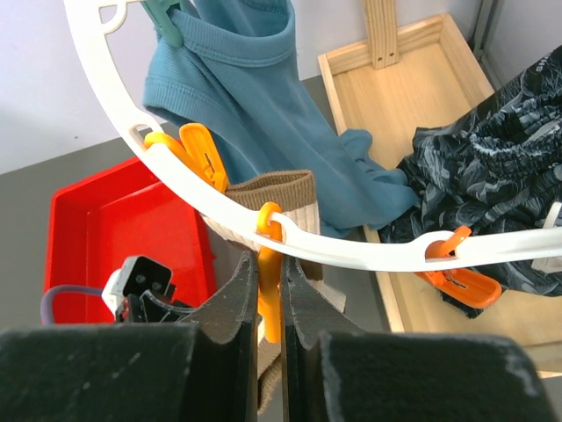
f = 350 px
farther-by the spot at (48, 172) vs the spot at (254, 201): 64.2 cm
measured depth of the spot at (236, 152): 24.8 cm
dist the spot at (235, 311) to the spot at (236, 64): 17.9 cm
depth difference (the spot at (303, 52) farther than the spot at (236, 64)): 42.8 cm
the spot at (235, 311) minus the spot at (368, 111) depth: -53.7 cm
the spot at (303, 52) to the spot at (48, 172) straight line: 65.3 cm
